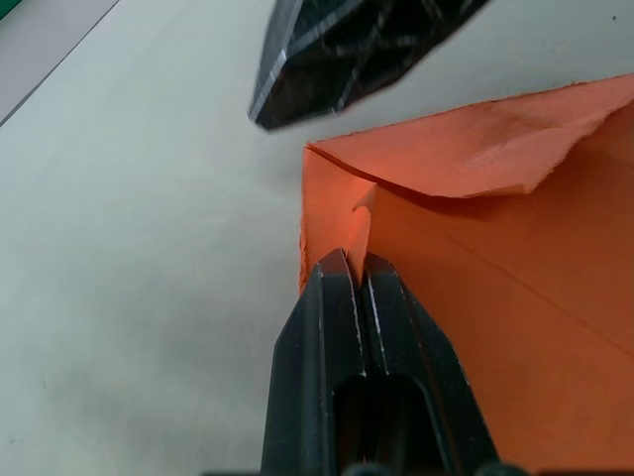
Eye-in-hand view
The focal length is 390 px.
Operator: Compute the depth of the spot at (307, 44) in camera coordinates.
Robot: 7.7 centimeters.
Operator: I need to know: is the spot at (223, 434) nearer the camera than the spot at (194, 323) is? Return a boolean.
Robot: True
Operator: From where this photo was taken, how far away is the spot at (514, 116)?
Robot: 11.7 centimeters.
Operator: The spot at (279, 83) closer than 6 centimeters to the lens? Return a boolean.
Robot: False
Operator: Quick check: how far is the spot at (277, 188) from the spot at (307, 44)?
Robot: 6.6 centimeters.
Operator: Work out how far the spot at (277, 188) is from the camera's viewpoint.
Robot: 13.9 centimeters.
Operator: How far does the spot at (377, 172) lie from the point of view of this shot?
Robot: 11.7 centimeters.
